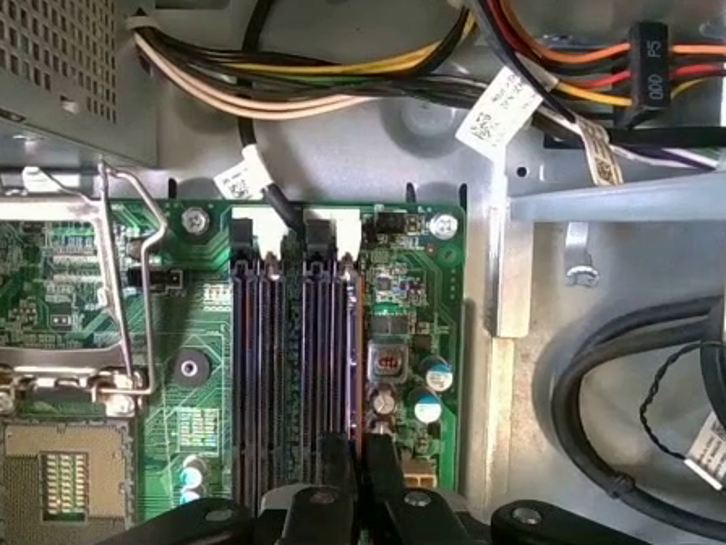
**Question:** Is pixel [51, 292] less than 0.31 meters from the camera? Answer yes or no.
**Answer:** yes

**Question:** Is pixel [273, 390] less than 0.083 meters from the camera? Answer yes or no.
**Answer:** no

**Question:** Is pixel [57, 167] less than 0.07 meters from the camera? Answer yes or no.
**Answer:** no

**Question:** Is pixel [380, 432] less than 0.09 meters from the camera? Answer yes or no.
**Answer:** no

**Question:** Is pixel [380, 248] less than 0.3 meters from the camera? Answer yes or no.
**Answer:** yes

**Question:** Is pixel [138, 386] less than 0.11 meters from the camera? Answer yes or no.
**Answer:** no

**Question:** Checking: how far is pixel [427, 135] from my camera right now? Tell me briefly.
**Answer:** The distance from the camera to pixel [427, 135] is 0.197 meters.

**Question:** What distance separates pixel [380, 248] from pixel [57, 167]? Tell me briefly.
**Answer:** distance from pixel [380, 248] to pixel [57, 167] is roughly 0.093 meters

